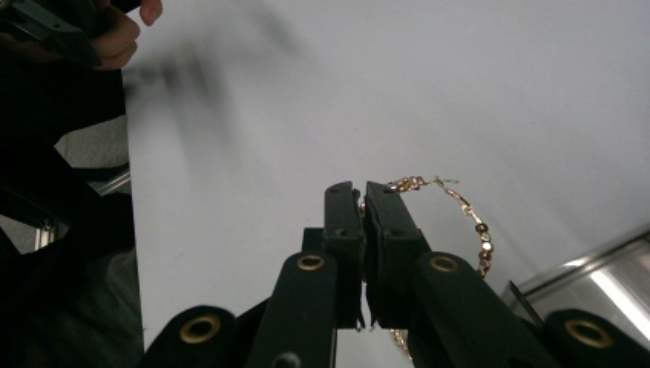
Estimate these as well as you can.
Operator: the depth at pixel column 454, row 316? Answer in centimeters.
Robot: 5.3 cm
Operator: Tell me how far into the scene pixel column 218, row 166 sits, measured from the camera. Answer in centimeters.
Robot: 25.0 cm
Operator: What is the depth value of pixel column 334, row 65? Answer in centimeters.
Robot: 26.7 cm
